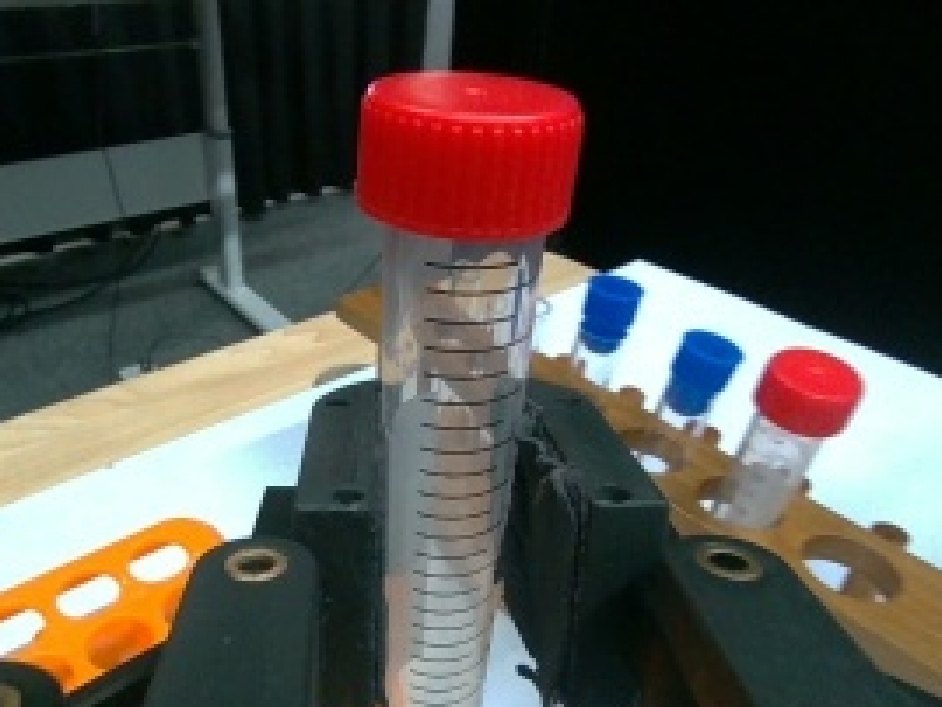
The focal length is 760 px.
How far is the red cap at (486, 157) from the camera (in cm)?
5.9
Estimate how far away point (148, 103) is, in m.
1.960
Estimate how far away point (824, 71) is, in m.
0.900
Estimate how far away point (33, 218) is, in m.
1.542
